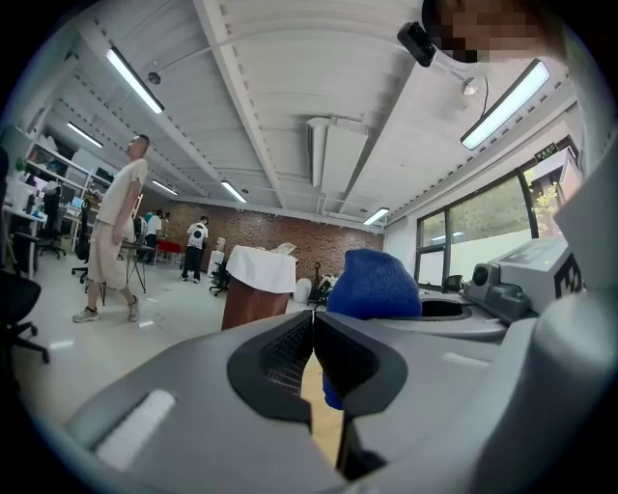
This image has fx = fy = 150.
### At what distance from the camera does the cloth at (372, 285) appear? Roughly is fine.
0.1m

